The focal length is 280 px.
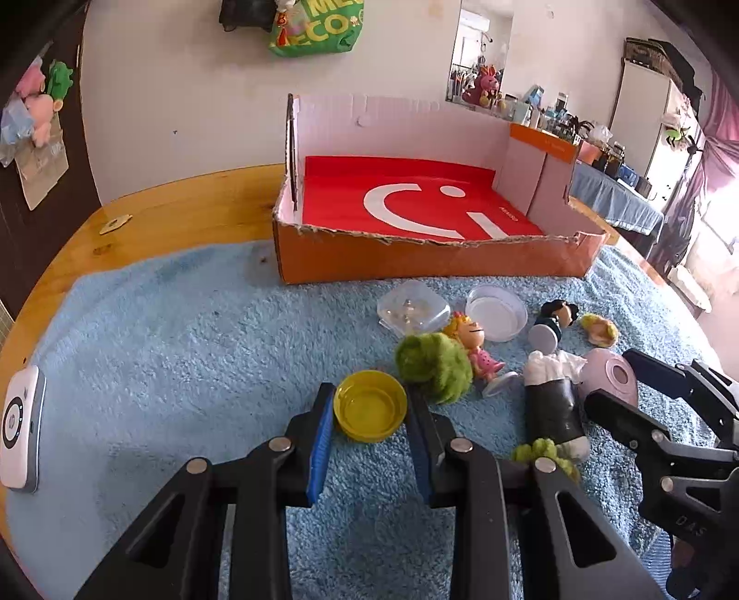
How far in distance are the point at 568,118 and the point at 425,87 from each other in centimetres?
85.7

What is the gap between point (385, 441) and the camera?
0.115 meters

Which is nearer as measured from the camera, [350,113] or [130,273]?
[130,273]

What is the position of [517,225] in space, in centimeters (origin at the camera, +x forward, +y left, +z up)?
(27.0, -16.1, 10.5)

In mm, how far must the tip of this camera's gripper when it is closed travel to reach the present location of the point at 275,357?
52

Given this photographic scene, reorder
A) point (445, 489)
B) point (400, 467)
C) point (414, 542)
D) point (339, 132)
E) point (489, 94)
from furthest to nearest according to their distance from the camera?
point (489, 94)
point (339, 132)
point (400, 467)
point (414, 542)
point (445, 489)

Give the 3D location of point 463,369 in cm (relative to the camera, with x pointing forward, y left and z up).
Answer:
(12.0, -4.1, -2.2)

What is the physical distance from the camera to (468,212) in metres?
0.278

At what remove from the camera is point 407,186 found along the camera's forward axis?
31.3 cm

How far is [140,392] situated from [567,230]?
380 millimetres

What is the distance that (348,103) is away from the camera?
25.1cm

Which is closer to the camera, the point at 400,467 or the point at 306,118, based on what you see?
the point at 400,467

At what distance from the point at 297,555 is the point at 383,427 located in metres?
0.065

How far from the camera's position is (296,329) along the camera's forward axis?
0.502 feet

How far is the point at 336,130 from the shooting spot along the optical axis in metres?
0.272

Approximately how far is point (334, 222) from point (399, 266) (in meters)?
0.091

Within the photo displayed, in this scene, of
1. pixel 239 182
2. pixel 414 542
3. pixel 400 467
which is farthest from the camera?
pixel 239 182

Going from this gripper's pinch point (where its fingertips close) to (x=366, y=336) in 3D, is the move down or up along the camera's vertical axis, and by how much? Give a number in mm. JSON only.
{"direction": "up", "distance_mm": 26}

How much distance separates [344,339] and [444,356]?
58 millimetres

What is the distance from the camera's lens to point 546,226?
267 mm

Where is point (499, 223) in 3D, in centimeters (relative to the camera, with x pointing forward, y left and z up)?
(26.6, -13.6, 10.2)

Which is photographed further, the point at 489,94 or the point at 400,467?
the point at 489,94

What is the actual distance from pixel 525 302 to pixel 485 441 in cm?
11.2

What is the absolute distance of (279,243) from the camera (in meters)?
0.151

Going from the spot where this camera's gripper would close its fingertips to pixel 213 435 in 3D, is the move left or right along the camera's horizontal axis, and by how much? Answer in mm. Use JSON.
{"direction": "left", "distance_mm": 72}

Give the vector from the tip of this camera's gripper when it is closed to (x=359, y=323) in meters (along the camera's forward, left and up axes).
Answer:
(0.029, 0.006, 0.033)

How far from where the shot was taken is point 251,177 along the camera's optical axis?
33.3 cm
